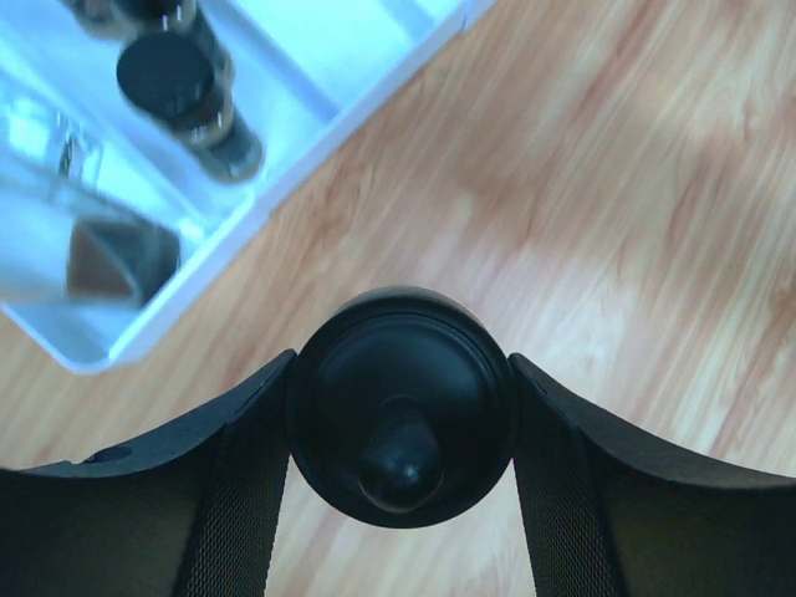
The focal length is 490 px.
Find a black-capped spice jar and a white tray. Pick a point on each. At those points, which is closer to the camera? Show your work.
Black-capped spice jar: at (167, 80), depth ≈ 20.5 cm
White tray: at (319, 62), depth ≈ 31.6 cm
Compare the depths: 20.5 < 31.6
Closer to the camera: black-capped spice jar
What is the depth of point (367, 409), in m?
0.117
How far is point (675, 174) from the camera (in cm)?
33.1
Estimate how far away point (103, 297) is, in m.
0.257
